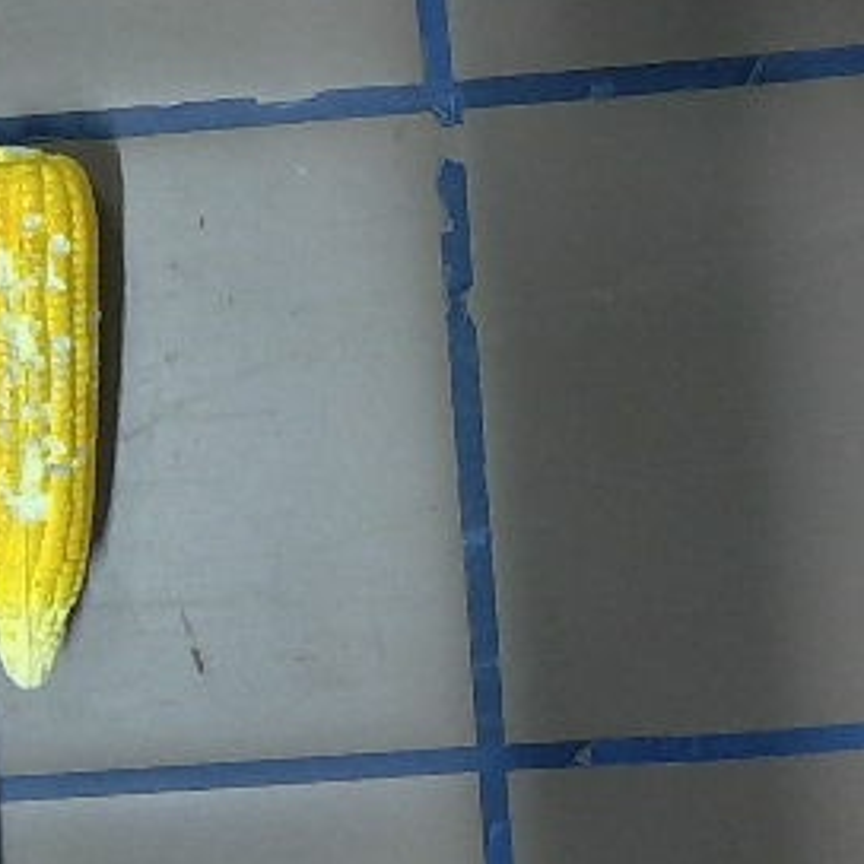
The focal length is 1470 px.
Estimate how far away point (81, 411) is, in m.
0.476
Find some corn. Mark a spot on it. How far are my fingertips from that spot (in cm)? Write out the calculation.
Where the fingertips would meet: pixel (434, 743), depth ~ 16.0 cm
Corn: pixel (17, 233), depth ~ 45.7 cm
Forward = object depth - fingertip depth = 45.7 - 16.0 = 29.7 cm
Right of the fingertips ~ -10.6 cm
Down from the fingertips ~ -5.2 cm
Total distance = sqrt(forward**2 + right**2 + down**2) = sqrt(29.7**2 + (-10.6)**2 + (-5.2)**2) = 32.0 cm
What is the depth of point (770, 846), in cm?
52.8
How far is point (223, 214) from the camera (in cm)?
50.1
